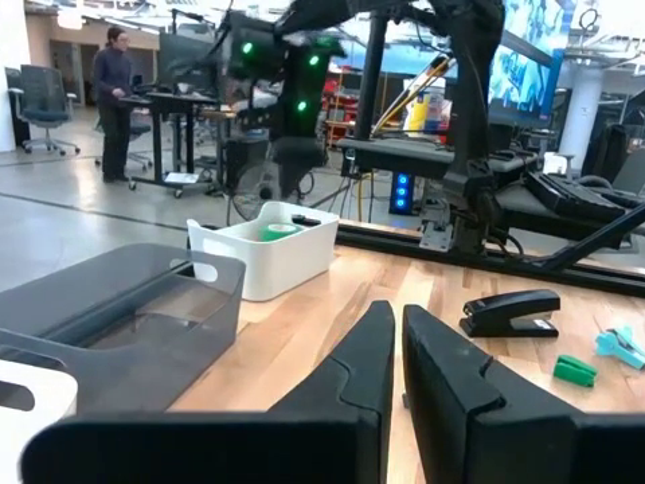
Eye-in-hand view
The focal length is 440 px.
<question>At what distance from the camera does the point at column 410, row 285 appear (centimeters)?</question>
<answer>about 65.9 centimeters</answer>
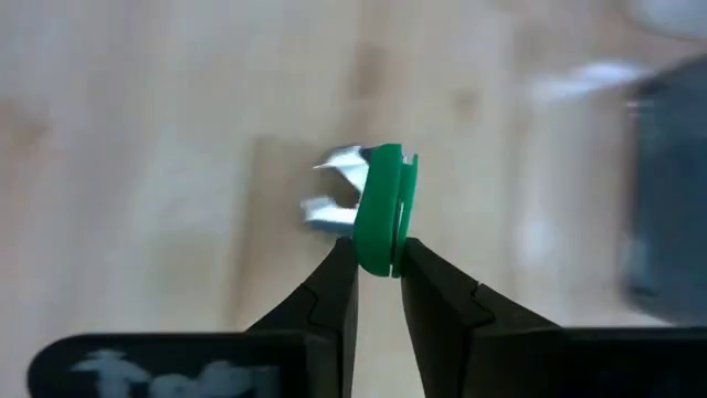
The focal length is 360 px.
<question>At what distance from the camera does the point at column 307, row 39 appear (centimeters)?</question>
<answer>about 19.8 centimeters</answer>
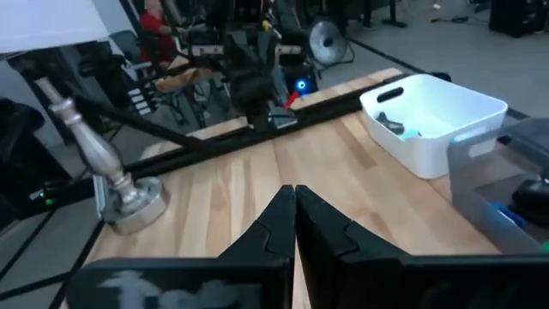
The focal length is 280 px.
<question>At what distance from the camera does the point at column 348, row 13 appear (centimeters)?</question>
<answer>about 437.5 centimeters</answer>
